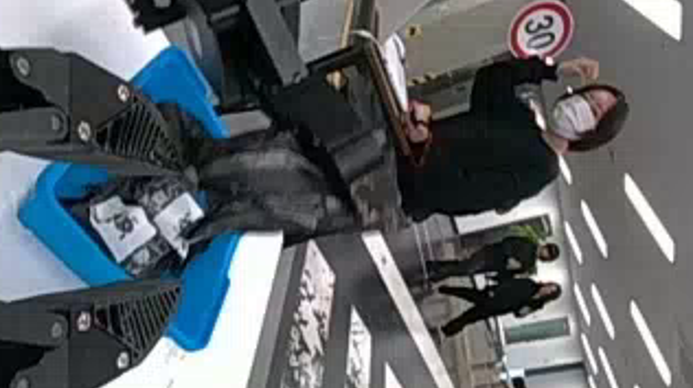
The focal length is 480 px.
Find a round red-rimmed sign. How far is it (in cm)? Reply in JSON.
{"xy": [540, 31], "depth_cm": 349.2}
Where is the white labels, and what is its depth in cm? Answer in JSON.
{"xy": [121, 226], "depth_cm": 48.3}
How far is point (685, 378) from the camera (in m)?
5.28
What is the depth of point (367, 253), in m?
4.27
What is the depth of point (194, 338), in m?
0.50
